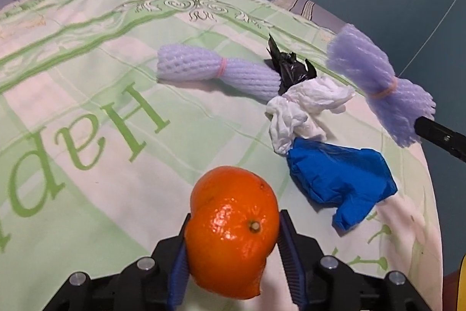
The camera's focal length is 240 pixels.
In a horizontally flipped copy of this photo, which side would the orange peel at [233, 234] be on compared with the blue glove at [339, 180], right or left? right
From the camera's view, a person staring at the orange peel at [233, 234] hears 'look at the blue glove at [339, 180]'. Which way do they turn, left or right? right
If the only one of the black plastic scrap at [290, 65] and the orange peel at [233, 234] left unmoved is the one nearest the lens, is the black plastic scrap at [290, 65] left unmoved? no
